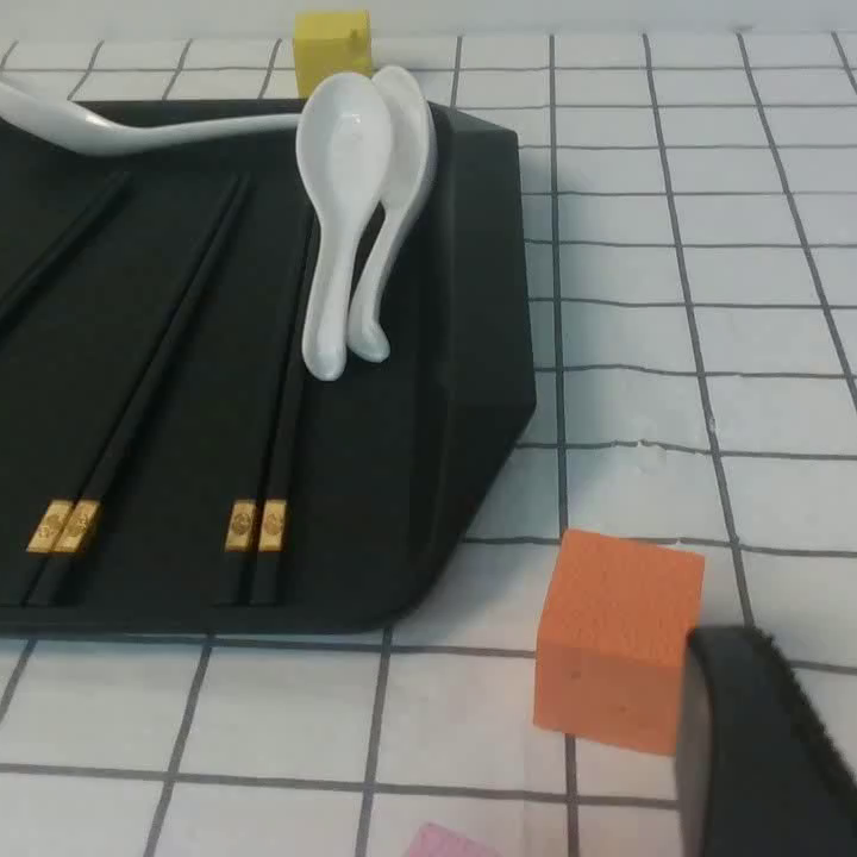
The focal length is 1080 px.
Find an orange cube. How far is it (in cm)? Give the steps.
Pixel: (618, 642)
Opposite edges: (597, 742), (633, 540)
Apparent size = √((633 − 597)² + (742 − 540)²) = 205 px
Physical size ≈ 4.7 cm
Distance = focal length × physical size ÷ apparent size = 1080 × 4.7 ÷ 205 = 24.8 cm
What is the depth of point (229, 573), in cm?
28.9
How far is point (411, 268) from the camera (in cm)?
39.1
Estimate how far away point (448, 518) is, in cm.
28.3
